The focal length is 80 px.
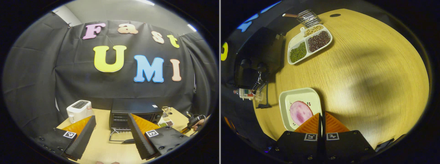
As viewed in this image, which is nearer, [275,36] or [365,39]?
[365,39]

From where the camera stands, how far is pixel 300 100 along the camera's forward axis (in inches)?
6.65

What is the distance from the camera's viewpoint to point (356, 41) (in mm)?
142

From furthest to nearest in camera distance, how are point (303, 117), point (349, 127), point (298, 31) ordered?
point (298, 31) > point (303, 117) > point (349, 127)

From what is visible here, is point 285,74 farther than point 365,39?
Yes

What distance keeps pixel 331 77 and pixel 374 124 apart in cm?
14.5

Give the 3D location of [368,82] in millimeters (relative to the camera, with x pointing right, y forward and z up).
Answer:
(71, 125, 0)

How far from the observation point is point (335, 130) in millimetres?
79

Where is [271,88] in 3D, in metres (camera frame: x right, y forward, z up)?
(-0.262, 0.246, -0.031)

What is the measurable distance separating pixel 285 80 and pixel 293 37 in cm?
23.9

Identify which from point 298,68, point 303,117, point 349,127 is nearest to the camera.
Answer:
point 349,127

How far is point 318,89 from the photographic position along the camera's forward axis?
0.522 ft

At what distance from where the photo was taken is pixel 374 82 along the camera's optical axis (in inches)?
4.73

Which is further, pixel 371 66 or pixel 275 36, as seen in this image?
pixel 275 36

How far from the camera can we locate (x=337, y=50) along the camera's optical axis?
0.156 metres

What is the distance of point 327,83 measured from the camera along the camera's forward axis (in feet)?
0.502

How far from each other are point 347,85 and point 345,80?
12 mm

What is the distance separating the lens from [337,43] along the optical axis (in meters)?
0.158

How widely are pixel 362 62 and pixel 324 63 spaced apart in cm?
8.7

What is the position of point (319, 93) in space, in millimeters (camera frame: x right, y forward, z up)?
(-25, 157, -29)

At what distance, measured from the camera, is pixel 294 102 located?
175 millimetres

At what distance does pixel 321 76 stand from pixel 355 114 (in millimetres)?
116

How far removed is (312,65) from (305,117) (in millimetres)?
150
